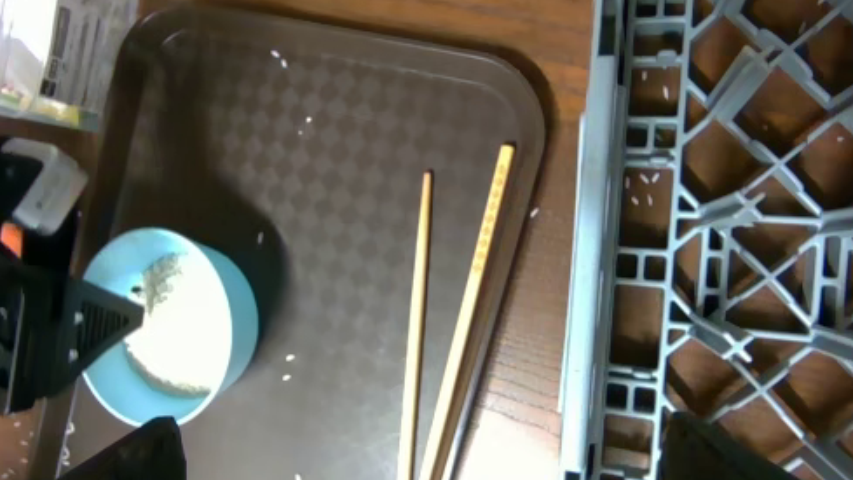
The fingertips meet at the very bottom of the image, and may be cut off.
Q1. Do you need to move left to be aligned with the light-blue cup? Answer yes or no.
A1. Yes.

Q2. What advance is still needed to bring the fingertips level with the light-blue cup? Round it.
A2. 9 inches.

